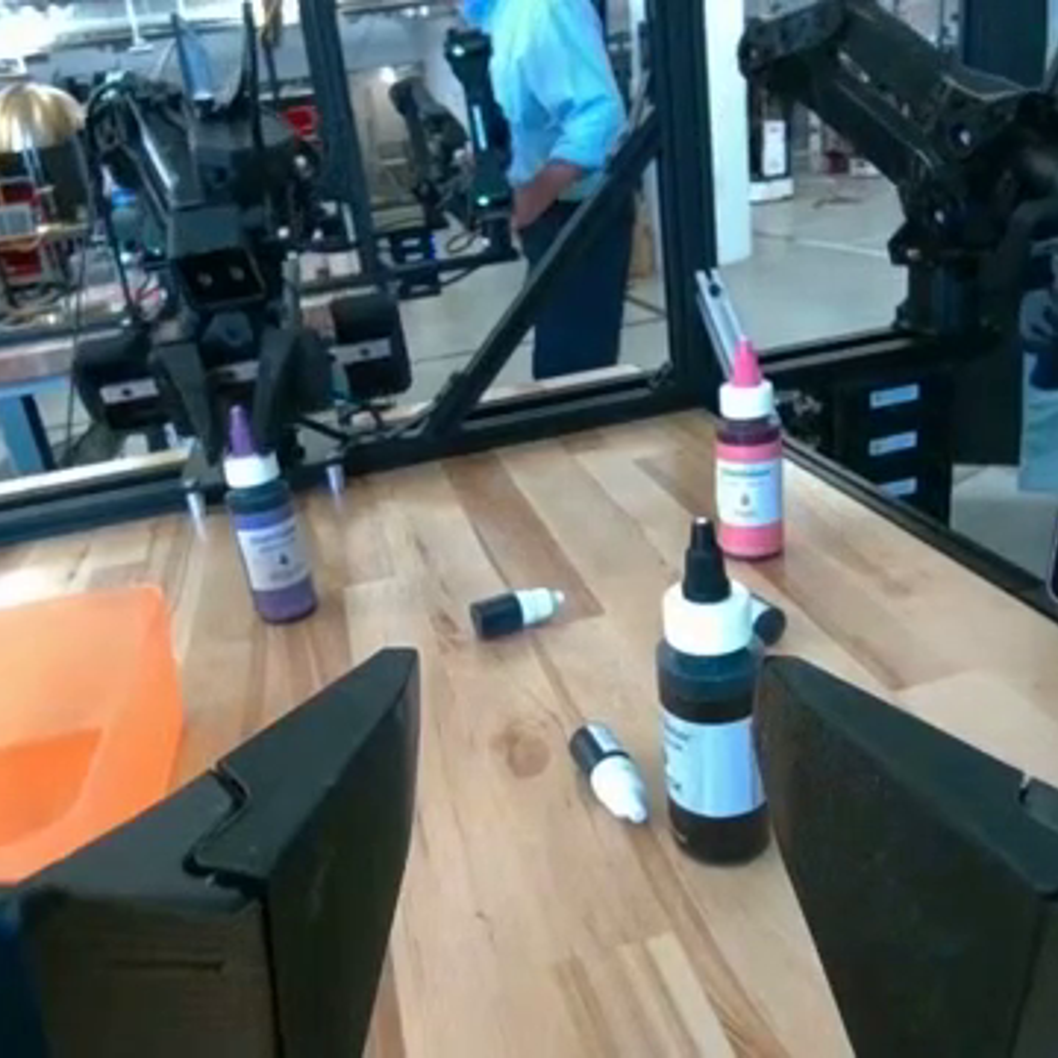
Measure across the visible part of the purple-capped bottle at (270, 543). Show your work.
Physical span ≈ 12.3 cm
Edge pixels: (233, 407), (292, 619)
Span in pixels = √((292 - 233)² + (619 - 407)²) = 220 px
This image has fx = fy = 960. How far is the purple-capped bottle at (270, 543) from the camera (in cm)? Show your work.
Distance from the camera = focal length × physical span / span in pixels = 960 × 12.3 / 220 = 53.7 cm
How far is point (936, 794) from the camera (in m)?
0.07
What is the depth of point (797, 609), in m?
0.48
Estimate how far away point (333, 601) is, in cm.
56.2
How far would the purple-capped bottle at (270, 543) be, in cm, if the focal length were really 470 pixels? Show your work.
Distance from the camera = focal length × physical span / span in pixels = 470 × 12.3 / 220 = 26.3 cm
